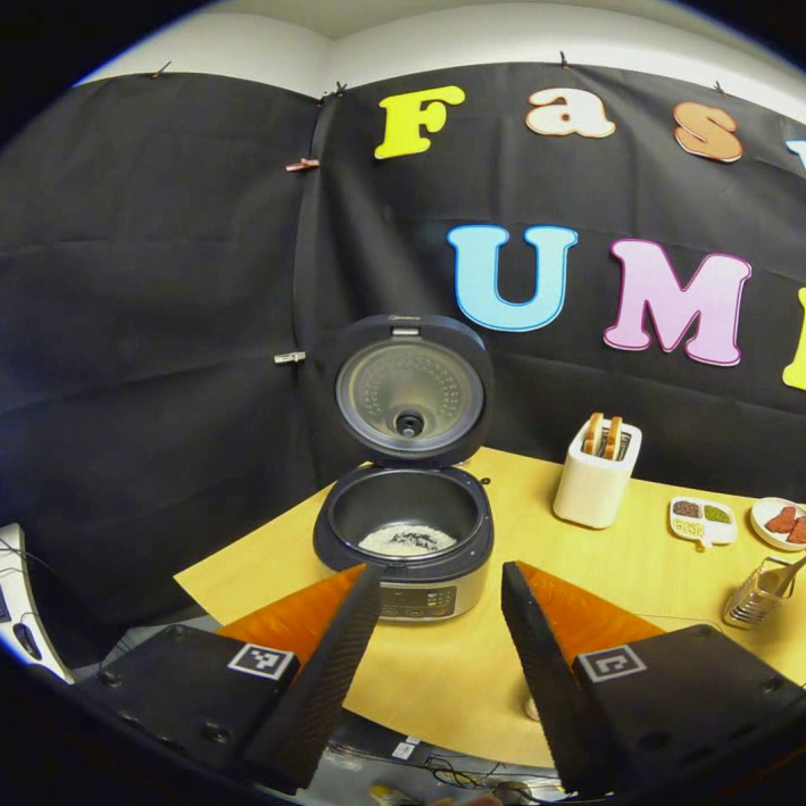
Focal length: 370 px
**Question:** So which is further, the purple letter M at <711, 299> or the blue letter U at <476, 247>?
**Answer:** the blue letter U

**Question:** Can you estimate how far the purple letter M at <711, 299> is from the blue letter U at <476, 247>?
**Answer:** 60.7cm

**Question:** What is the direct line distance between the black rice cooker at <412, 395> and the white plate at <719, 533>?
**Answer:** 65.7cm

